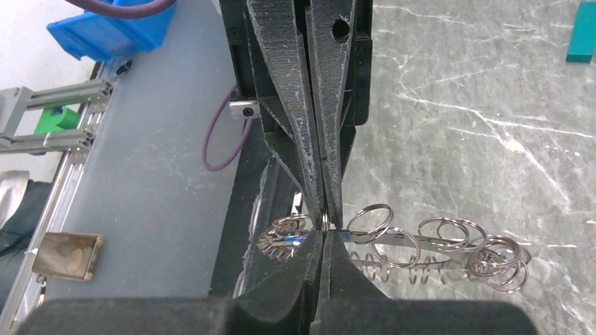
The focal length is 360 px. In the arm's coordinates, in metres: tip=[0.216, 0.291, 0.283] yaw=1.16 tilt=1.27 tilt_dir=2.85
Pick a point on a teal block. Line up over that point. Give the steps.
Teal block: pixel (589, 34)
Spot straight below the gripper: (425, 299)
Offset right in the picture ≈ 0.215 m
Offset up in the picture ≈ 0.285 m
Picture right, in the arm's axes = (cos(yaw), sin(yaw)) = (cos(1.16), sin(1.16)) = (0.399, 0.917)
Picture up, in the arm's axes = (-sin(yaw), cos(yaw)) = (-0.917, 0.399)
Move = offset right × picture right + offset up × picture up = 0.215 × (0.399, 0.917) + 0.285 × (-0.917, 0.399) = (-0.176, 0.311) m
Goal = tip + move = (0.216, 0.291) + (-0.176, 0.311) = (0.040, 0.602) m
Distance to move = √((-0.176)² + 0.311²) = 0.357 m
Lined up already (within 0.02 m)? 0.357 ≥ 0.02, so no
